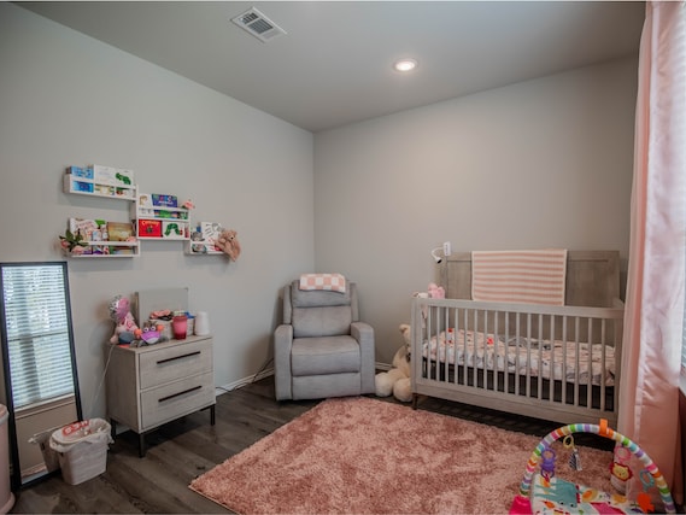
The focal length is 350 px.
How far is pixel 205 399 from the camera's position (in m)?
2.38

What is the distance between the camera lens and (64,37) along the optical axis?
2099mm

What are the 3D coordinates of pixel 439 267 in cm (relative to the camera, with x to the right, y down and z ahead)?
(87, 9, 315)

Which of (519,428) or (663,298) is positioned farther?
(519,428)

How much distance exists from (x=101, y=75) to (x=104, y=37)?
22 cm

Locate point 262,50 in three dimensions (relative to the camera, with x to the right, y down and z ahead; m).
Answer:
(-0.53, -1.36, 2.33)

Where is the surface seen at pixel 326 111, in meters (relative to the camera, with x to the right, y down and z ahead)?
(-0.15, -1.38, 3.34)

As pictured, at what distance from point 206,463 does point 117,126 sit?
2.14m

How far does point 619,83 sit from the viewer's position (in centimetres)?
242

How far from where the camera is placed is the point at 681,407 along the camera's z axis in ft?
4.77

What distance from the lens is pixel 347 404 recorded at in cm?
264

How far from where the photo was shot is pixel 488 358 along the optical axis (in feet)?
7.52

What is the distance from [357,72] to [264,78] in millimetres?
713

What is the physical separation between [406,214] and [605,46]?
5.97 feet

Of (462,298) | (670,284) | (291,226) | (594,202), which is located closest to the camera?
(670,284)

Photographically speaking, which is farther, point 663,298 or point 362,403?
point 362,403

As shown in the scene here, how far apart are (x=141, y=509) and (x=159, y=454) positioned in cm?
47

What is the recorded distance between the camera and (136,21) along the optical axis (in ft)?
6.68

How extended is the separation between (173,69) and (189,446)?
255 cm

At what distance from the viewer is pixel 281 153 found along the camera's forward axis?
3562 millimetres

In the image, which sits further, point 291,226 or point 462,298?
point 291,226

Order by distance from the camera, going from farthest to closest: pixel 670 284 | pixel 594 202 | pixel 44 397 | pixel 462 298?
pixel 462 298 > pixel 594 202 > pixel 44 397 > pixel 670 284

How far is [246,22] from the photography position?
205 centimetres
